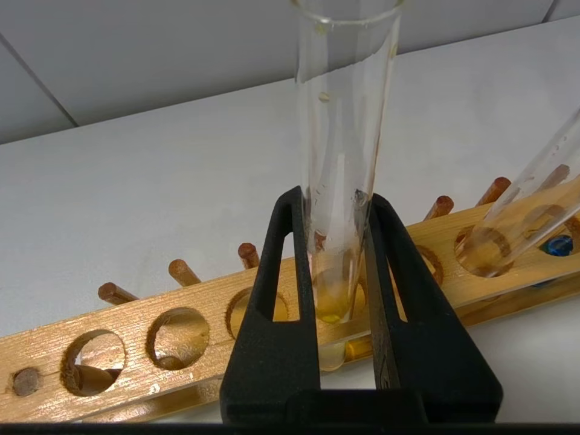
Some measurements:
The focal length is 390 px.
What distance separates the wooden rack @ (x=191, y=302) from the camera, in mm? 142 mm
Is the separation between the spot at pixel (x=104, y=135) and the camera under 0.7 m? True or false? True
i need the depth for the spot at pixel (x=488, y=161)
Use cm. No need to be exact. 26 cm
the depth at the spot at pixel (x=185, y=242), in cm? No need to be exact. 25 cm
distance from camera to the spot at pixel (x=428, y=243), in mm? 145 mm
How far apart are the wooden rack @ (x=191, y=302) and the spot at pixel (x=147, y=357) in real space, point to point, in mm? 23 mm
